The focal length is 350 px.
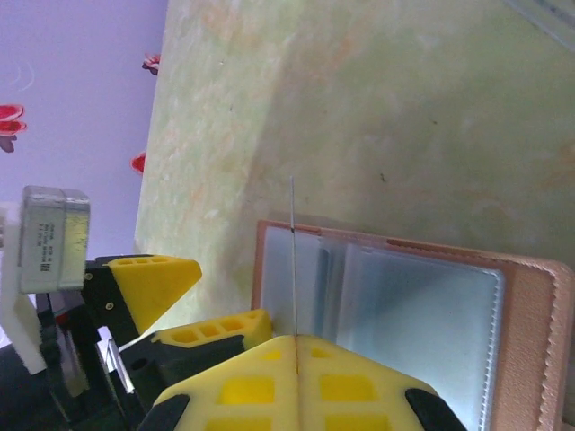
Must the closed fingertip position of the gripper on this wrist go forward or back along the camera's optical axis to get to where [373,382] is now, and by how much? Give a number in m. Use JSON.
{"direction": "back", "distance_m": 0.025}

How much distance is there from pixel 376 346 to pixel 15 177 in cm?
60.1

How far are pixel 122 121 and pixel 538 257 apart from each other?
0.633m

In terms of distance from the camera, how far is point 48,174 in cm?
54.4

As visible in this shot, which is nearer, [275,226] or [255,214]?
[275,226]

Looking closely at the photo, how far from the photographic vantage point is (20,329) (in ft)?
0.483

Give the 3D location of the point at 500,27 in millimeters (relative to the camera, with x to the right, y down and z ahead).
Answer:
(70, -63, 115)

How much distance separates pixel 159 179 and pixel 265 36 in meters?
0.270

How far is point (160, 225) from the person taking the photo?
432 millimetres

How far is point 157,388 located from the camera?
0.135 metres

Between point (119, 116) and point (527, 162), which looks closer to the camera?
point (527, 162)

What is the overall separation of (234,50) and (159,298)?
0.212 meters

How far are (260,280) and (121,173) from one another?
488 millimetres

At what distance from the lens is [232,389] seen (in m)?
0.072

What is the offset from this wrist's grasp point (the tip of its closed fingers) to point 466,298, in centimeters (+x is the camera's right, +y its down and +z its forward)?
(5.3, -1.1, 1.5)

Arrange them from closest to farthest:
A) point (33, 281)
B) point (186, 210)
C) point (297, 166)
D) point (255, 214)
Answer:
point (33, 281) < point (297, 166) < point (255, 214) < point (186, 210)

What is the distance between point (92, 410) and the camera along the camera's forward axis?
5.64 inches

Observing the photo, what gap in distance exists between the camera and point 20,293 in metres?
0.144

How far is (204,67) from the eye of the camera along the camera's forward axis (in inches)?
14.18

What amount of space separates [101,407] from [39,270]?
6.3 cm

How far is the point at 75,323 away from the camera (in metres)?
0.178

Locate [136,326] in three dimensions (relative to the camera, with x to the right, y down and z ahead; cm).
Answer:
(-10.9, 7.8, 24.5)

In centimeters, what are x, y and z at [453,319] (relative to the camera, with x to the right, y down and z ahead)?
(5.2, 3.3, 11.1)

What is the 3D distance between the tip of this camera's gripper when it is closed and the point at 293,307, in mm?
84

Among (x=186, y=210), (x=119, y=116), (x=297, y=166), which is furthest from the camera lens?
(x=119, y=116)

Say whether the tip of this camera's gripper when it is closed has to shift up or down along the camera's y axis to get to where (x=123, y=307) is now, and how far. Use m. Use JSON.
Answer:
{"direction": "down", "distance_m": 0.026}

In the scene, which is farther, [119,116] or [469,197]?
[119,116]
